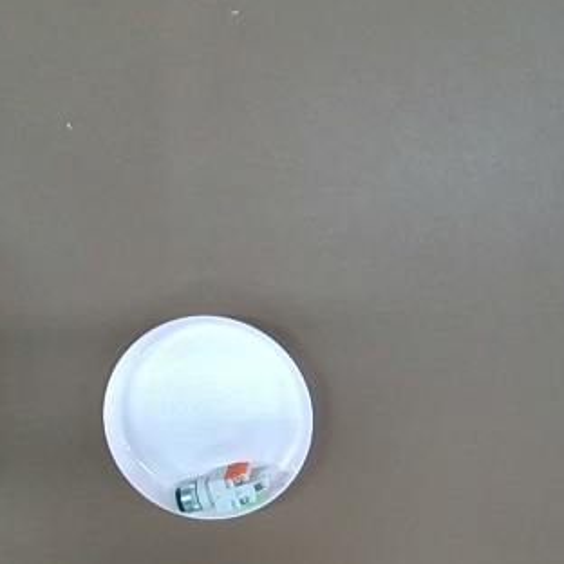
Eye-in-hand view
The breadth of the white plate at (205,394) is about 7.2in.
